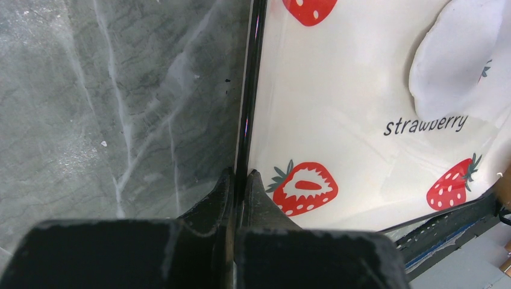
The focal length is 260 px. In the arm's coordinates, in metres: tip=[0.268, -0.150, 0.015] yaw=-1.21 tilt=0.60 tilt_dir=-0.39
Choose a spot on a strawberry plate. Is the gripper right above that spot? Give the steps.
Strawberry plate: pixel (366, 168)
Spot straight below the gripper: (239, 169)
Offset right in the picture ≈ 0.107 m
Offset up in the picture ≈ -0.023 m
Picture right, in the arm's axes = (cos(yaw), sin(yaw)) = (cos(-1.21), sin(-1.21)) = (0.353, -0.936)
Picture up, in the arm's axes = (-sin(yaw), cos(yaw)) = (0.936, 0.353)
Move = offset right × picture right + offset up × picture up = 0.107 × (0.353, -0.936) + (-0.023) × (0.936, 0.353) = (0.016, -0.108) m
New position = tip + move = (0.268, -0.150) + (0.016, -0.108) = (0.284, -0.258) m
Distance to move = √(0.016² + (-0.108)²) = 0.109 m
Lined up (within 0.02 m)? 0.109 ≥ 0.02, so no
